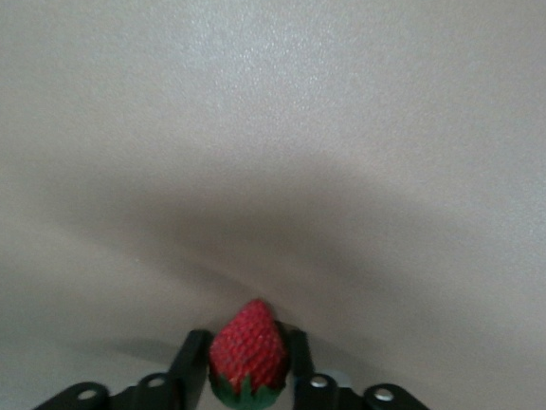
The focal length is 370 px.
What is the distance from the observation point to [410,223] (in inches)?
5.57

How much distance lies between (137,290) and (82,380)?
0.049 meters

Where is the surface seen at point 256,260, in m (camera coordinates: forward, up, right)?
(0.144, -0.022, -0.007)

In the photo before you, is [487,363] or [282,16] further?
[487,363]

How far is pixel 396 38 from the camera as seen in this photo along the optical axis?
0.130 meters

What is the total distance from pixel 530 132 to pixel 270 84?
9.7 centimetres

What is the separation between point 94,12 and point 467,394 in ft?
0.686

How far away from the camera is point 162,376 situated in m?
0.118

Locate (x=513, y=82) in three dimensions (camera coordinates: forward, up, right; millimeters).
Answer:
(132, 44, 86)

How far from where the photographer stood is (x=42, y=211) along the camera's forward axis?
140 millimetres

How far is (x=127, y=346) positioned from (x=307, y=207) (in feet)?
0.310

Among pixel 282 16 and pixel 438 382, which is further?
pixel 438 382

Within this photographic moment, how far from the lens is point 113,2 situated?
0.127 metres

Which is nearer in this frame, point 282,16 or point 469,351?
point 282,16

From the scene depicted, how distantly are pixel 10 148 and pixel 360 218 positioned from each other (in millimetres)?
134

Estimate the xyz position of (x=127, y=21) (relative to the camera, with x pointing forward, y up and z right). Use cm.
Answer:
(12.8, 6.4, -5.1)

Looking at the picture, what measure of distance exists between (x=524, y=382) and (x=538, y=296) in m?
0.039

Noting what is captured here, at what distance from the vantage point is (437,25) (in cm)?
12.9

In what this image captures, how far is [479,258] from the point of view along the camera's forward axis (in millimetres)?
144

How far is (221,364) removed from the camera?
0.422ft

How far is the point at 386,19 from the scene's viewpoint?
129 millimetres
